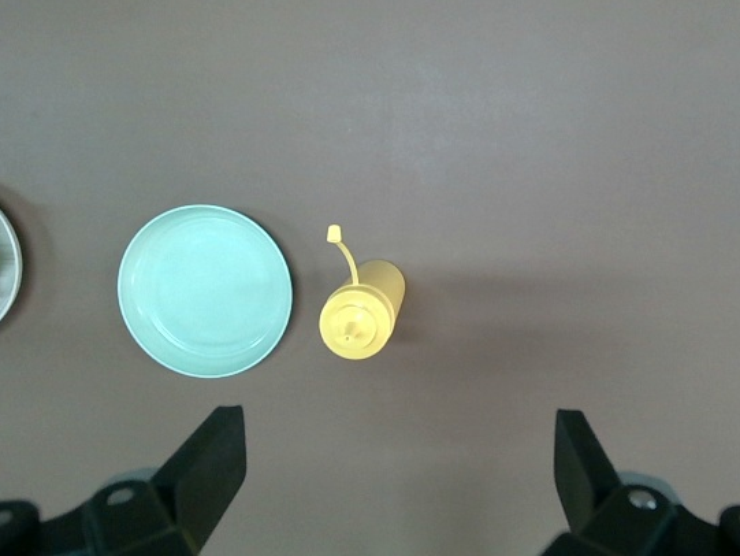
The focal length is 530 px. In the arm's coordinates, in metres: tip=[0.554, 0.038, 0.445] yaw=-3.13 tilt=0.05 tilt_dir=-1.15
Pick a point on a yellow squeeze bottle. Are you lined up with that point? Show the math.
Yellow squeeze bottle: at (359, 315)
Spot straight below the gripper: (434, 254)
Offset right in the picture ≈ -0.059 m
Offset up in the picture ≈ -0.029 m
Picture right, in the arm's axes = (cos(yaw), sin(yaw)) = (cos(-3.13), sin(-3.13)) = (-1.000, -0.012)
Picture up, in the arm's axes = (-sin(yaw), cos(yaw)) = (0.012, -1.000)
Move = offset right * picture right + offset up * picture up = -0.059 * (-1.000, -0.012) + (-0.029) * (0.012, -1.000) = (0.059, 0.030) m
Goal = tip + move = (0.554, 0.038) + (0.059, 0.030) = (0.613, 0.068) m
Distance to move = sqrt(0.059^2 + 0.030^2) = 0.066 m
Lined up (within 0.02 m)? 0.066 >= 0.02, so no
